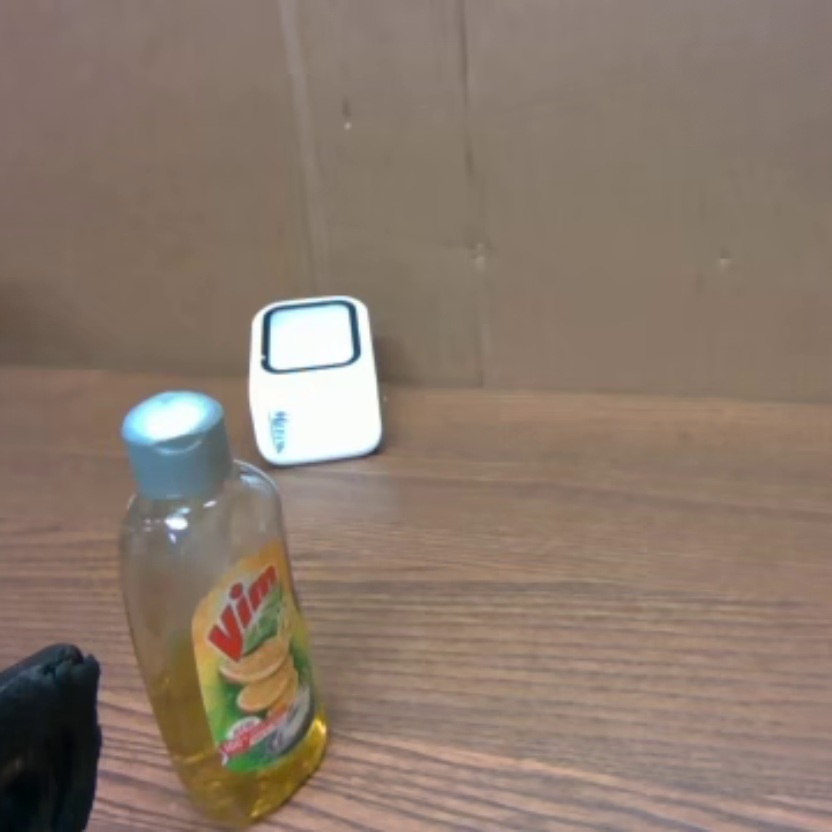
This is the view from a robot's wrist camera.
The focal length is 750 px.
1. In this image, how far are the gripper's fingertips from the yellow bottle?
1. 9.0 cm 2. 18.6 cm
2
